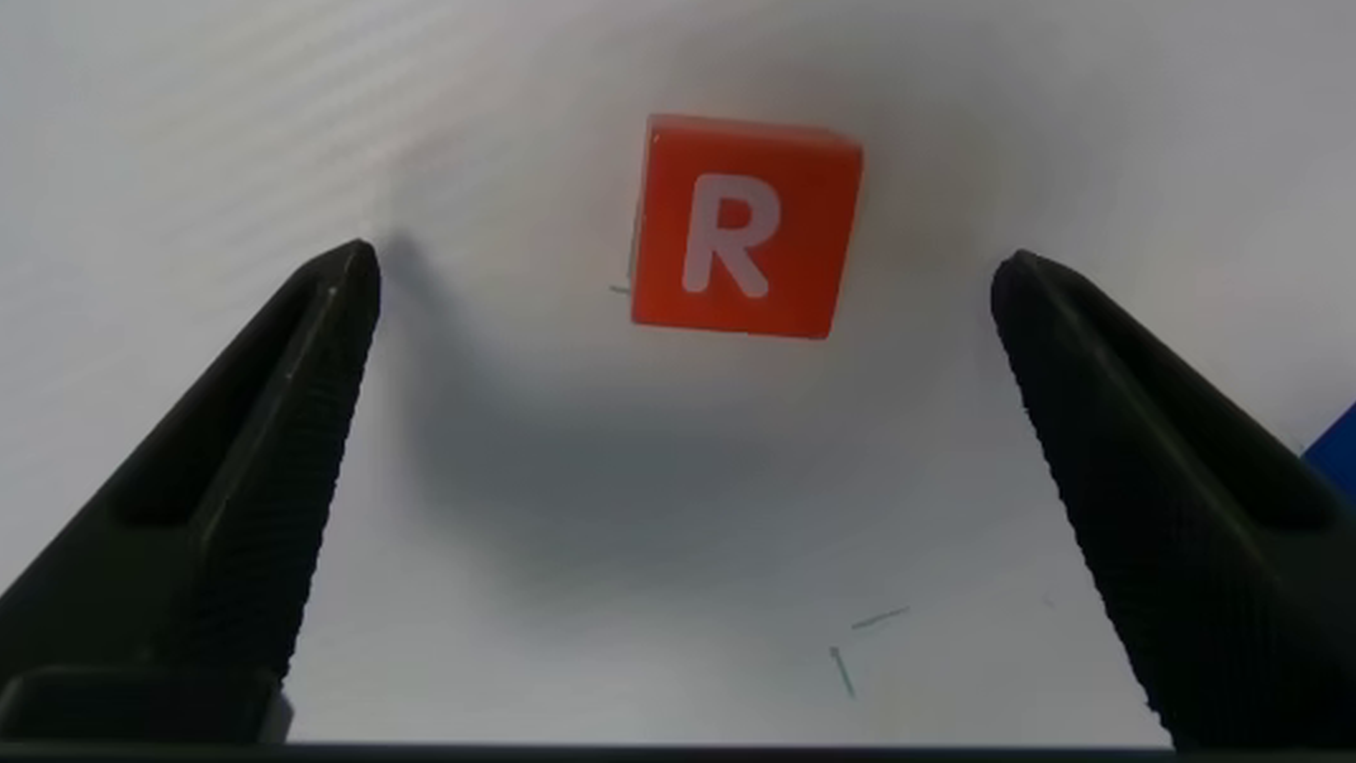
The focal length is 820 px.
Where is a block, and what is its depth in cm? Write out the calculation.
Pixel: (751, 183)
Opposite edges: (640, 217), (847, 237)
Size in pixels = sqrt((847 - 640)**2 + (237 - 217)**2) = 208 px
Actual size ~ 2.9 cm
Distance from the camera = focal length * actual size / size in pixels = 820 * 2.9 / 208 = 11.4 cm
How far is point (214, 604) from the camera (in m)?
0.073
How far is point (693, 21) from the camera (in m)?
0.119
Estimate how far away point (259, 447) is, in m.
0.084
